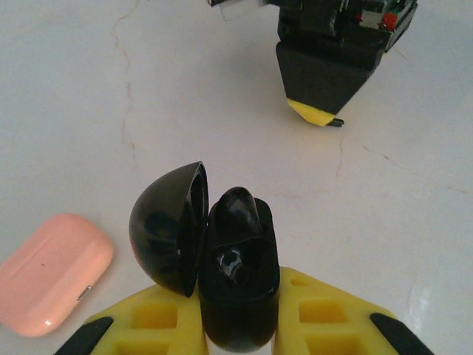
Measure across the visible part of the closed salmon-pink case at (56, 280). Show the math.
True span ≈ 4.2 cm
Edge pixels: (18, 248), (79, 299)
Span in pixels = √((79 − 18)² + (299 − 248)²) = 80 px
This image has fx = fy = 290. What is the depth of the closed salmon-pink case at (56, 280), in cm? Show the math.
Depth = focal length × true span / span in pixels = 290 × 4.2 / 80 = 15.2 cm
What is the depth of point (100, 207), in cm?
18.6
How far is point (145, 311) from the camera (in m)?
0.067
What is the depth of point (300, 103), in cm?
19.7
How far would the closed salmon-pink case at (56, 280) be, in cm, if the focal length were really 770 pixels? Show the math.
Depth = focal length × true span / span in pixels = 770 × 4.2 / 80 = 40.4 cm
